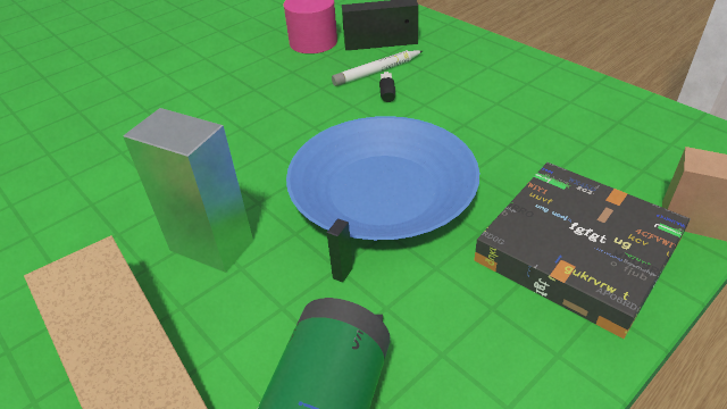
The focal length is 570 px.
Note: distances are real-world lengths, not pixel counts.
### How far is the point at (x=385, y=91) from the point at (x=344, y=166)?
about 0.12 m

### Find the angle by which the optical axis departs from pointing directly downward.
about 47 deg

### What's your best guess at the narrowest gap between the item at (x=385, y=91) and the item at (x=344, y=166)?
about 0.06 m

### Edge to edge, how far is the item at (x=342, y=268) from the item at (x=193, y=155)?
about 0.08 m

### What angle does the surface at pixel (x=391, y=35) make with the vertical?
about 0 deg

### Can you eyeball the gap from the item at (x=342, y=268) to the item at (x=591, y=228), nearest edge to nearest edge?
about 0.09 m

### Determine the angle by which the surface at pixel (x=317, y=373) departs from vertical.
about 85 deg

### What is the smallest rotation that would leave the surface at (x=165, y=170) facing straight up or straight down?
about 90 deg

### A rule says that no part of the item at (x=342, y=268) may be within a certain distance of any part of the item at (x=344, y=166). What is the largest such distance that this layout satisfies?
about 0.01 m

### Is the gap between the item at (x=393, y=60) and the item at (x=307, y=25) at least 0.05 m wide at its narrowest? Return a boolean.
true

